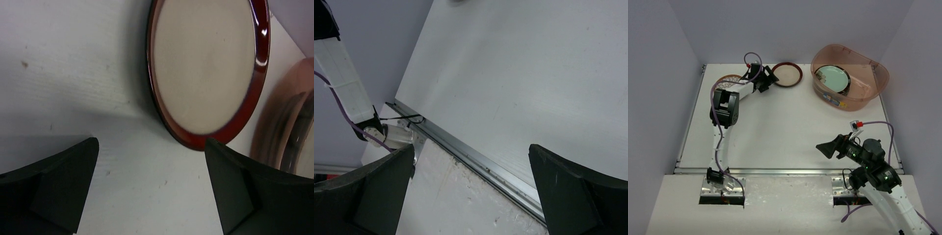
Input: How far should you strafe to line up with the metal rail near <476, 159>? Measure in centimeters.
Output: 0.9 to the right
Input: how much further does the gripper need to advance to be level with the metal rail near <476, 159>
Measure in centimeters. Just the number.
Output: 11.9
